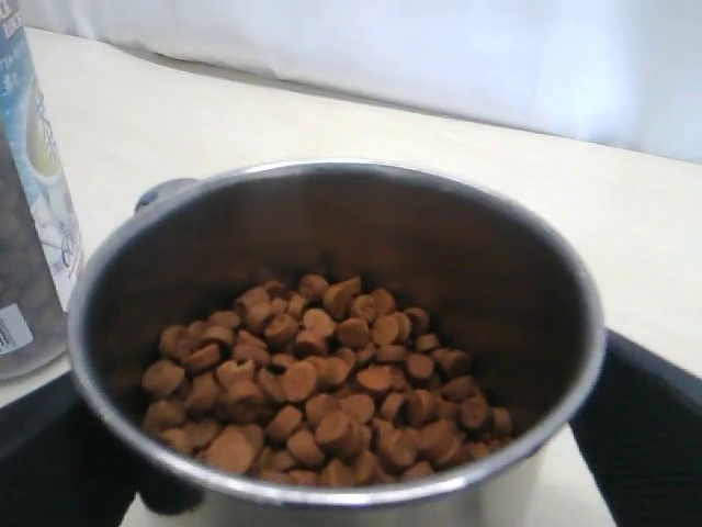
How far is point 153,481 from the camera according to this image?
70mm

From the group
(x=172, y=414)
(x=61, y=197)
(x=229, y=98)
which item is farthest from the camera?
(x=229, y=98)

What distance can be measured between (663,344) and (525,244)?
11.8 centimetres

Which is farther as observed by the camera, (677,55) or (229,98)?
(229,98)

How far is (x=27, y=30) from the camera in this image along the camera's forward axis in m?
0.579

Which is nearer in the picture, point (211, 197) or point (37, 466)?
point (37, 466)

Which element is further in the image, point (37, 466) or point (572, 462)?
point (572, 462)

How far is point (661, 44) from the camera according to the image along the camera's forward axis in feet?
0.993

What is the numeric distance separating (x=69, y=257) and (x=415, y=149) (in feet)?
0.702

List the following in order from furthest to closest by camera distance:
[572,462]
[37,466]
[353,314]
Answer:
[572,462]
[353,314]
[37,466]

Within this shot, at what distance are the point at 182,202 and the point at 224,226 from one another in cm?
1.2

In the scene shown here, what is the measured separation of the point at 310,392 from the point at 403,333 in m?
0.027

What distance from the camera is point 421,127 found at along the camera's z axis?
363 mm

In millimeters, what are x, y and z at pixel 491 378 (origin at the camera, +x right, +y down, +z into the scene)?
(30, 28, 113)

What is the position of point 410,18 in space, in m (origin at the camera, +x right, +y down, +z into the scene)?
(0.040, -0.149, 0.361)

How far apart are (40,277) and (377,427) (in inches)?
4.59

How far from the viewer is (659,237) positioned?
0.825 feet

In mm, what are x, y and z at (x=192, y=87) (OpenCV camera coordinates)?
(-122, -121, 422)

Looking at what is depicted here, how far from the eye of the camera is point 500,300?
0.112 m

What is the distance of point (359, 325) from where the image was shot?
0.383 feet

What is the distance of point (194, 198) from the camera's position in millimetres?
101

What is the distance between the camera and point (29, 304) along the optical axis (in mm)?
161

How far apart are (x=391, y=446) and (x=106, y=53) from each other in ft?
1.670
